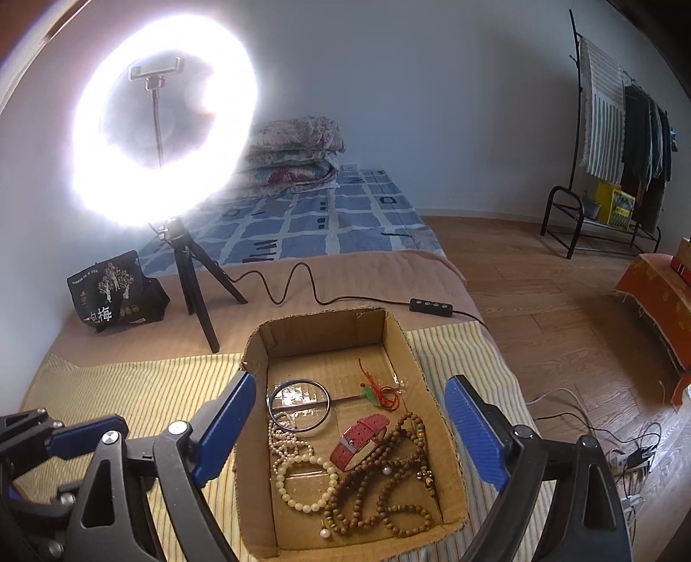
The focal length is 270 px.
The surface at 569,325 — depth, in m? 0.772 meters
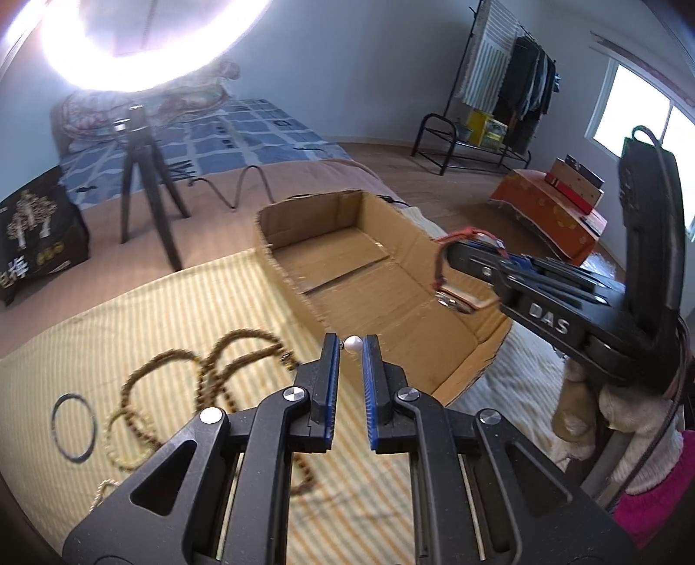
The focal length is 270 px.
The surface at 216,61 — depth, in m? 0.644 meters
